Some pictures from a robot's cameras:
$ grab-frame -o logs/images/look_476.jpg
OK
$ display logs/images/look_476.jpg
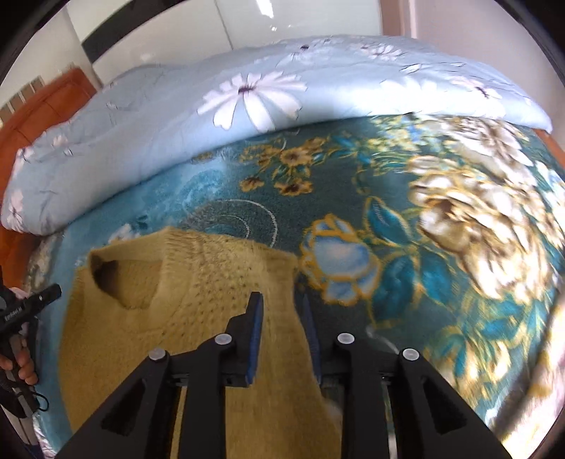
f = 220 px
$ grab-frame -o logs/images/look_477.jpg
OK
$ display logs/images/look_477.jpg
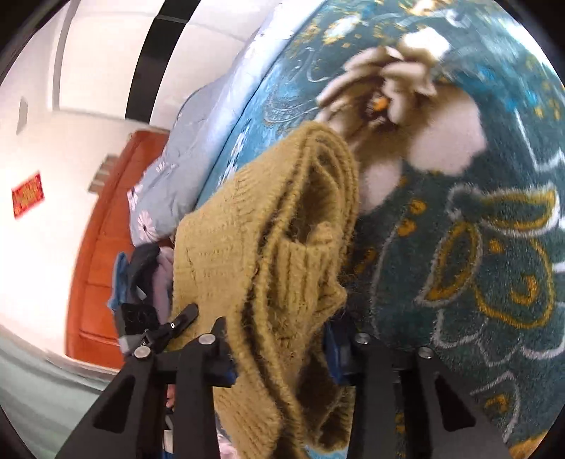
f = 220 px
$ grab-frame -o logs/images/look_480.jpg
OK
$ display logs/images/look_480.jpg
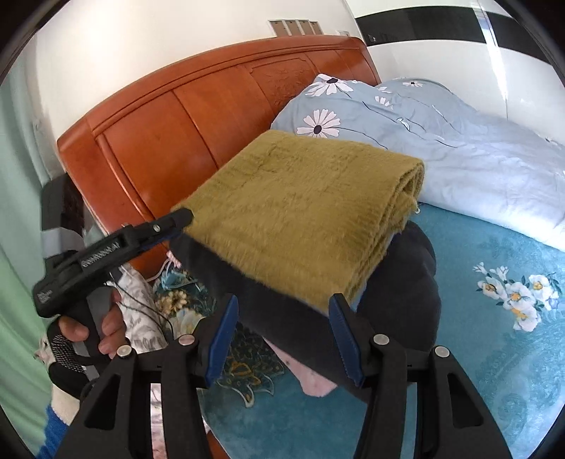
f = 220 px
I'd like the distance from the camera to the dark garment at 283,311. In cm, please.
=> 20.2cm
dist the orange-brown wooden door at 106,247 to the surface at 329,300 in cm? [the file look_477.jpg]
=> 128.1cm
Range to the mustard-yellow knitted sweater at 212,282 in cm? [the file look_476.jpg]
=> 16.6cm
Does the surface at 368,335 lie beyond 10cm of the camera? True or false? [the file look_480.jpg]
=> false
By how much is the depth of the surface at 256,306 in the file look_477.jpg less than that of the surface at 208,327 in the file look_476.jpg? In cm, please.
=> 7.8cm
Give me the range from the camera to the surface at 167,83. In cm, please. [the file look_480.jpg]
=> 48.3cm
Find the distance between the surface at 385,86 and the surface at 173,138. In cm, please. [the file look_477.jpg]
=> 125.2cm
